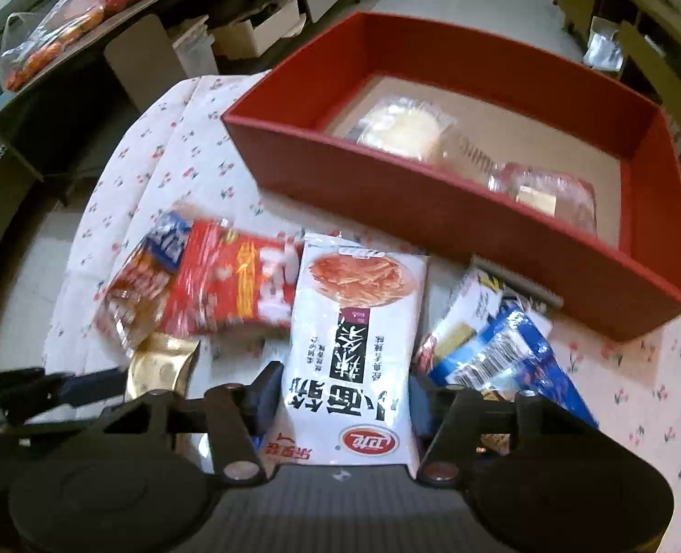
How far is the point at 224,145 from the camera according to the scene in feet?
0.925

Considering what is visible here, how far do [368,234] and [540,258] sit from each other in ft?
0.350

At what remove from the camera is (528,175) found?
18.6 centimetres

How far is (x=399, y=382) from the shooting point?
5.09 inches

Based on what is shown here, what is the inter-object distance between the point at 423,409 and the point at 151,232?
0.657ft

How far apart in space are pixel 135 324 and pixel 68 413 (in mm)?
107

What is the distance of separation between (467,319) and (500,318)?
0.018 m

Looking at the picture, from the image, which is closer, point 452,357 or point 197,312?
point 452,357

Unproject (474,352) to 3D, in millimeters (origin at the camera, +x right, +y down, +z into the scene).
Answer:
(63, 35, 148)

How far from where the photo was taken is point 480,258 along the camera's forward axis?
0.576 ft

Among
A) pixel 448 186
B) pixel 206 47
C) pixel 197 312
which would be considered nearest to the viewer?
pixel 448 186

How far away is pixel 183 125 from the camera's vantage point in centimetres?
30.5

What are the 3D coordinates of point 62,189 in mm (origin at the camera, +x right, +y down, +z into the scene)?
(-848, -278, 755)

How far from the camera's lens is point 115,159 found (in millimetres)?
288

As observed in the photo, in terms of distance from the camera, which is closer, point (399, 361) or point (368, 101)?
point (399, 361)

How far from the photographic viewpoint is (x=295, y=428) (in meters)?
0.123

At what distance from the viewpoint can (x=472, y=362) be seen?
0.479 feet

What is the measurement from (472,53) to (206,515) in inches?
12.88

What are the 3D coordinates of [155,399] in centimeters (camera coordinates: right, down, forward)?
(-4.9, 3.2, 7.6)

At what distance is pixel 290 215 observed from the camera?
230 mm

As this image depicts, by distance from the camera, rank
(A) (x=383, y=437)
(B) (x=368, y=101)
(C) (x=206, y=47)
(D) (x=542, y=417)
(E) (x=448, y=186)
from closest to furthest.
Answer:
1. (D) (x=542, y=417)
2. (A) (x=383, y=437)
3. (E) (x=448, y=186)
4. (B) (x=368, y=101)
5. (C) (x=206, y=47)

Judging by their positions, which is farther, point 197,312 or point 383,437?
point 197,312

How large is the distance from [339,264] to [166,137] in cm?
26.8
